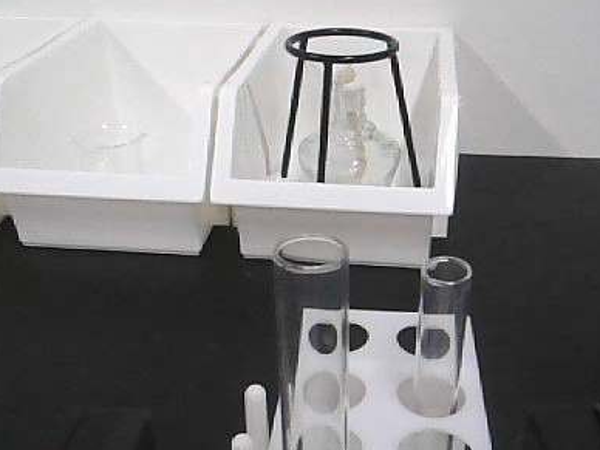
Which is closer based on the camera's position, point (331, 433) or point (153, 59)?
point (331, 433)

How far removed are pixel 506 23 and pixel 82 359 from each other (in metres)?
0.436

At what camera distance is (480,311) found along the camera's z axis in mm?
471

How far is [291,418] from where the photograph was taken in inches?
7.60

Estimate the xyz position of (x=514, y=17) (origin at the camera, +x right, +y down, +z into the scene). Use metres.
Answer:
(0.179, -0.173, 0.644)

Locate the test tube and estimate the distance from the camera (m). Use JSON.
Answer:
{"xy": [308, 376], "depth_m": 0.190}

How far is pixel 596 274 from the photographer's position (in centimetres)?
51.0

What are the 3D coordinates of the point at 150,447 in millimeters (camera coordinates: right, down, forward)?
(-20, 30, 103)

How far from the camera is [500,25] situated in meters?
0.648

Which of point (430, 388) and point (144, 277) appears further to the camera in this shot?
point (144, 277)

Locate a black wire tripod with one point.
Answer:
(325,122)

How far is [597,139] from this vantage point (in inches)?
26.76

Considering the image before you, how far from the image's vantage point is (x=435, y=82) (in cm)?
56.6

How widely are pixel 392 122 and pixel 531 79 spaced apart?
149 millimetres

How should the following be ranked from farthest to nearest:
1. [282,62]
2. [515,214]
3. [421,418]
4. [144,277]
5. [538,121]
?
[538,121] > [282,62] > [515,214] > [144,277] > [421,418]

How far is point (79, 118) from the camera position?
64.1 centimetres

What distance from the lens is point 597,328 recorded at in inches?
17.91

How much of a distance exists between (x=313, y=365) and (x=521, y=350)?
0.922 ft

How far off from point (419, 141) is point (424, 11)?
114mm
